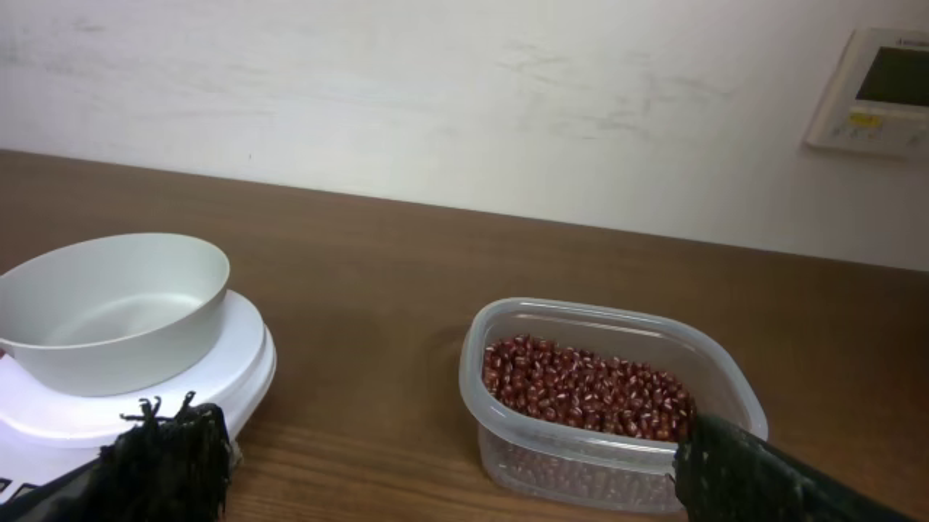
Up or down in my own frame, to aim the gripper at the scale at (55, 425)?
down

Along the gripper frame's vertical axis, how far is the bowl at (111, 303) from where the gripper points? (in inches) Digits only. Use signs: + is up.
-3.4

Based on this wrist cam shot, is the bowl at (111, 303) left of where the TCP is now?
yes

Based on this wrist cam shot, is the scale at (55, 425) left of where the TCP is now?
yes

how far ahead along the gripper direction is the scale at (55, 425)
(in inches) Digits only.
4.4

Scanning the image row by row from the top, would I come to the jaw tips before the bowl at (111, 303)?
no

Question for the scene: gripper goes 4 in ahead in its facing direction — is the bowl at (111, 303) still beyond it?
yes

